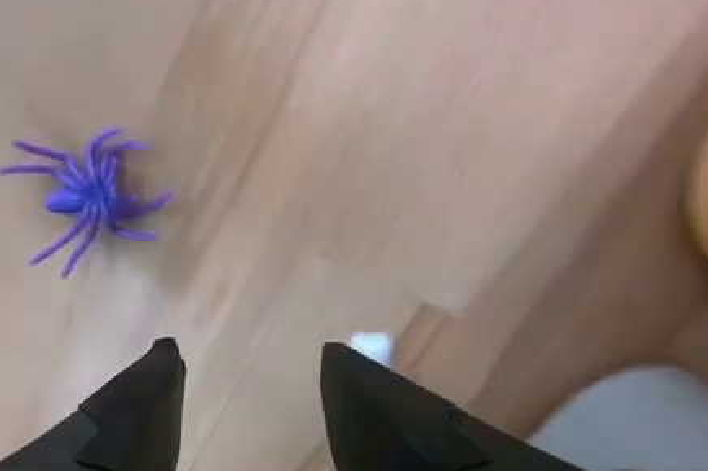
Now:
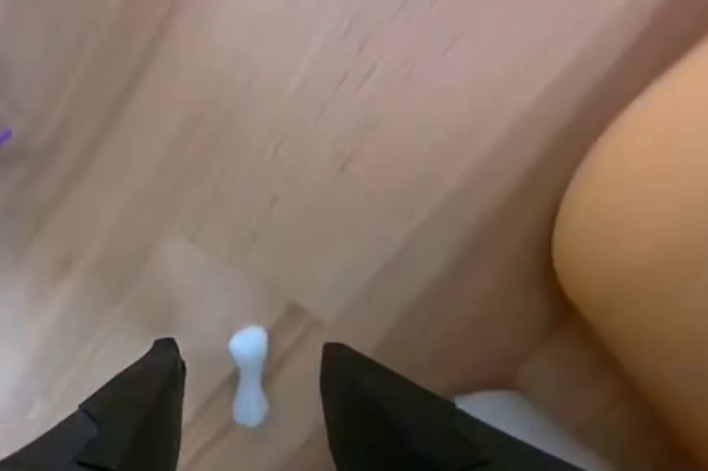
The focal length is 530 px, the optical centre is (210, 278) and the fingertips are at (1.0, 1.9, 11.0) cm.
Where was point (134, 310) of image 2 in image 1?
[279, 322]
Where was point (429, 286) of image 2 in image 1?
[561, 271]
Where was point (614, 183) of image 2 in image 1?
out of view
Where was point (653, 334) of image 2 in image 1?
out of view
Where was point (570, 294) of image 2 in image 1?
out of view
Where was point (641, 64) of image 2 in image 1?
out of view
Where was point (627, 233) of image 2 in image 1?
out of view
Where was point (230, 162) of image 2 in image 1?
[354, 184]
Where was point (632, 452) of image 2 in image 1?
out of view
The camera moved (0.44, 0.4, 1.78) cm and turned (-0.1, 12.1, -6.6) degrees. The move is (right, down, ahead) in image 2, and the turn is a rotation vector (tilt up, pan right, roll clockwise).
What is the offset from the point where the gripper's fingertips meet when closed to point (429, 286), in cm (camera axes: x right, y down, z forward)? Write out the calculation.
Match in image 1: (561, 271)
Lens distortion: small
With the camera's turn undone = (561, 271) rotated by (0.1, -12.1, 6.6) degrees = (417, 301)
Disparity in y = 301 - 286 = 15 px
Pixels from centre = 301 - 278 = 23 px
Depth = (focal length × move down - pixels from centre × move ahead) / disparity = (530 × 0.4 - 23 × 1.78) / 15 = (212 - 40.94) / 15 = 171.06 / 15 = 11.4 cm
Right of the camera = (x - centre x) × depth / focal length = (429 - 210) × 11.4 / 530 = 4.7 cm
Down from the camera = (y - centre y) × depth / focal length = (286 - 278) × 11.4 / 530 = 0.2 cm
Offset = (right, down, depth) - fingertips = (4.7, 0.2, 11.4) - (1.0, 1.9, 11.0) = (3.7, -1.7, 0.4) cm
Would the fingertips close on that exact spot? maybe
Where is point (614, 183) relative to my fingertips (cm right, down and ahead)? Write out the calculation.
Match in image 1: out of view, so can't triangulate
Depth ≈ 9.8 cm
Right of the camera = (x - centre x) × depth / focal length = (614 - 210) × 9.8 / 530 = 7.5 cm
Down from the camera = (y - centre y) × depth / focal length = (183 - 278) × 9.8 / 530 = -1.8 cm
Offset = (right, down, depth) - fingertips = (7.5, -1.8, 9.8) - (1.0, 1.9, 11.0) = (6.5, -3.7, -1.2) cm
Would the fingertips close on that exact spot? no
